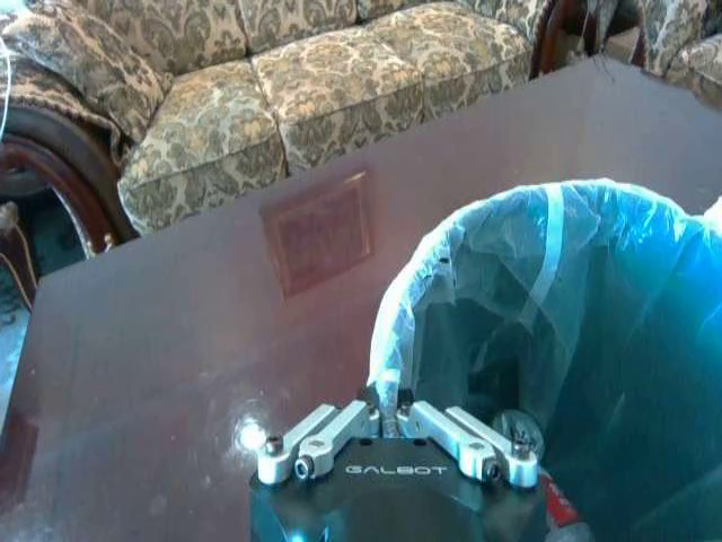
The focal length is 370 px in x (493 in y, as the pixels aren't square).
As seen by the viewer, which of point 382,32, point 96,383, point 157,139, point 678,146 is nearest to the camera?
point 96,383

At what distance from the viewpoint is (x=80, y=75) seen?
110.2 cm

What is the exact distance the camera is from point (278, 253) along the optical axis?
77.3cm

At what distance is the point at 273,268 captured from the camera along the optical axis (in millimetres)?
748

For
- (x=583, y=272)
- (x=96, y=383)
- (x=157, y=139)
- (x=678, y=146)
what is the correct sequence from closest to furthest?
(x=583, y=272) < (x=96, y=383) < (x=678, y=146) < (x=157, y=139)

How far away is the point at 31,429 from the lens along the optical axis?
0.569m

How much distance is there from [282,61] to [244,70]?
159mm

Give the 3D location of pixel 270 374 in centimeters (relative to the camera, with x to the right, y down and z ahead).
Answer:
(-15.2, 12.2, 59.5)

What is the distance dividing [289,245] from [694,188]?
2.831ft

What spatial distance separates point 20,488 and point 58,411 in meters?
0.093

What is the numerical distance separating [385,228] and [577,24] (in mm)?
1408

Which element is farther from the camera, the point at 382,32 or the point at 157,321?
the point at 382,32

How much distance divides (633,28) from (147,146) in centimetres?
184.0

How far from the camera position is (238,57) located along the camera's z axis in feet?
5.177

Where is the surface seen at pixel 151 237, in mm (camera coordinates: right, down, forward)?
(-483, -61, 833)

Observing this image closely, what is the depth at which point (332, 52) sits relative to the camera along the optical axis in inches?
58.30

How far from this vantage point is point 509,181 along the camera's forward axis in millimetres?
849

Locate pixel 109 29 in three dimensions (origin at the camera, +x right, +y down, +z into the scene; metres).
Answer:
(-0.879, -0.631, 1.265)

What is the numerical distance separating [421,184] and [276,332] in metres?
0.435

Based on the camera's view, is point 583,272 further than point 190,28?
No

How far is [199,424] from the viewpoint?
551mm

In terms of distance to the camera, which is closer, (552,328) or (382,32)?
(552,328)

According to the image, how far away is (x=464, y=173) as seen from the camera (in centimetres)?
88.4
